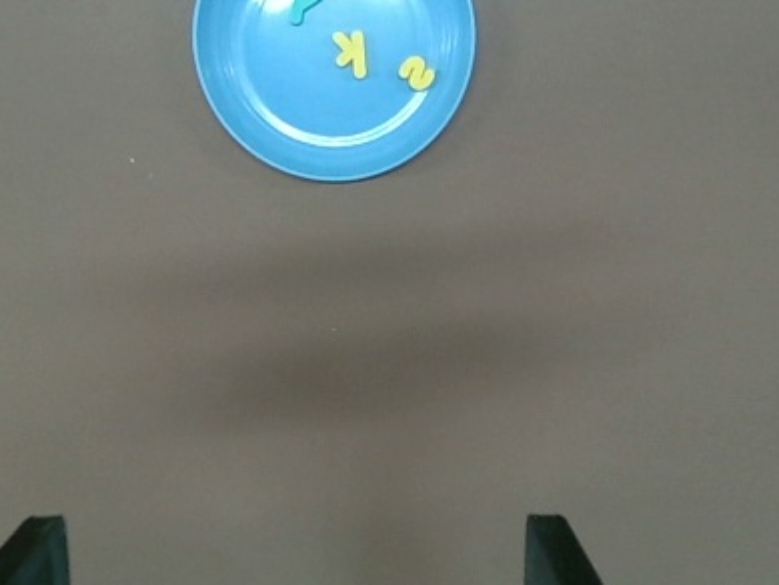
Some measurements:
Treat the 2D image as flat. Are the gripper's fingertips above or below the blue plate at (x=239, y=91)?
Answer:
Below.
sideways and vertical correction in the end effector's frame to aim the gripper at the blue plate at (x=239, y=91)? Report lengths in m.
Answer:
Left: 0.07 metres; up: 0.13 metres.
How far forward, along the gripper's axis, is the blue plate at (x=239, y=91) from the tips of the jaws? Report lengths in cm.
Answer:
41 centimetres.
